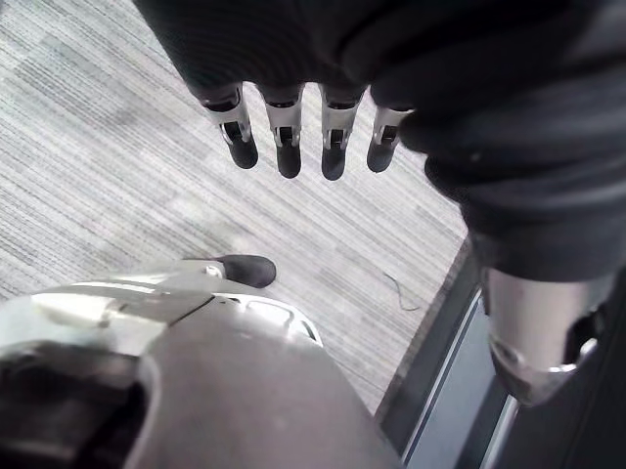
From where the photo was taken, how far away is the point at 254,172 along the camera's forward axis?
0.574 metres

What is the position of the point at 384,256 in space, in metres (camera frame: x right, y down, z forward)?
(0.134, 0.029, 0.638)

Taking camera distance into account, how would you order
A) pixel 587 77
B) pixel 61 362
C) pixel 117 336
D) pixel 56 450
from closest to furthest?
pixel 587 77 < pixel 56 450 < pixel 61 362 < pixel 117 336

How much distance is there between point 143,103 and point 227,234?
0.891 feet

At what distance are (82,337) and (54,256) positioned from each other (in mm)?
506

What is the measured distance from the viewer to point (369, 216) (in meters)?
0.634

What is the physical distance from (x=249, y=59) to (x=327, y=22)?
1.12 inches

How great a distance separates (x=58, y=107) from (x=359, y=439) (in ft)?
2.174

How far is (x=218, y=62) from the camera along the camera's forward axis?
0.277ft

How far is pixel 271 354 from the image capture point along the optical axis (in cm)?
13.2

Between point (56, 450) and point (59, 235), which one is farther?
point (59, 235)

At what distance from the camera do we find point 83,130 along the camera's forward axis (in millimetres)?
500

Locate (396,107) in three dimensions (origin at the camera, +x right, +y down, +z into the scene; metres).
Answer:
(0.019, -0.034, 0.076)

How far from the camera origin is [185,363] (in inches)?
4.24

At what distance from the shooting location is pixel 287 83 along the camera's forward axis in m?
0.093

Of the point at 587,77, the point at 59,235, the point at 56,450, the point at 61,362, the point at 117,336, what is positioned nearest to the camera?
the point at 587,77

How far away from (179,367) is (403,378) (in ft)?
2.037

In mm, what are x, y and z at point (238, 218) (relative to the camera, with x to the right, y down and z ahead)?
(-158, -46, 560)

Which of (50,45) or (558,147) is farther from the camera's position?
(50,45)

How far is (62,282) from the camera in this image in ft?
1.578

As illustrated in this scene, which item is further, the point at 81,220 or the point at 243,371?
the point at 81,220

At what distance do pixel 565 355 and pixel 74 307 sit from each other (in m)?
0.183

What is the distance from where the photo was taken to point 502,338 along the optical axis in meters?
0.085
